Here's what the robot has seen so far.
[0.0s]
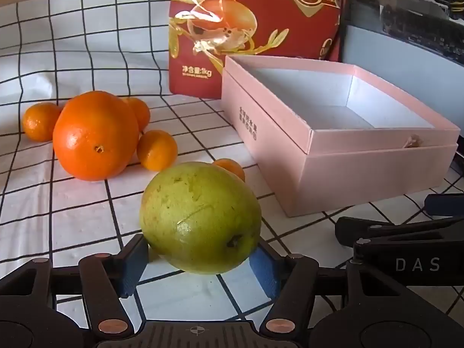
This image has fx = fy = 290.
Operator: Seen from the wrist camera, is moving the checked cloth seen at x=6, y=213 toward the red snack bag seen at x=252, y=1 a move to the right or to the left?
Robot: right
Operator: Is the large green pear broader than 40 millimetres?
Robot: yes
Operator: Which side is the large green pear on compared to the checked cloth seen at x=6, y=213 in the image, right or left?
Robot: right
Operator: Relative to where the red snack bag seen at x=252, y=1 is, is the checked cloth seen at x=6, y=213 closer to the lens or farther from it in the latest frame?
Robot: closer
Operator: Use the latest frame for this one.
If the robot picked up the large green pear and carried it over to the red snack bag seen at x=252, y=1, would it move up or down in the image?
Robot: up
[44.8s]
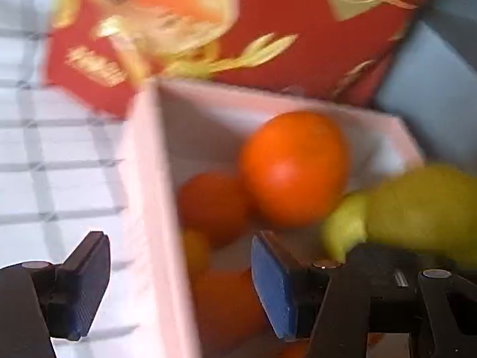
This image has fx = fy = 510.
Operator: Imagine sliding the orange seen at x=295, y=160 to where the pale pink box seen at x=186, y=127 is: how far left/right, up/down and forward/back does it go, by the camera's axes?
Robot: 60 millimetres to the left, then 18 millimetres up, then 38 millimetres forward
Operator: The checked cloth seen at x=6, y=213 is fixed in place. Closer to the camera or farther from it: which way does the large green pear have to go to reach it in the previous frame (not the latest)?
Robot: farther
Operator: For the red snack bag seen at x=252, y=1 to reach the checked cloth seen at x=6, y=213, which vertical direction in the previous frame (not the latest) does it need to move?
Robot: down
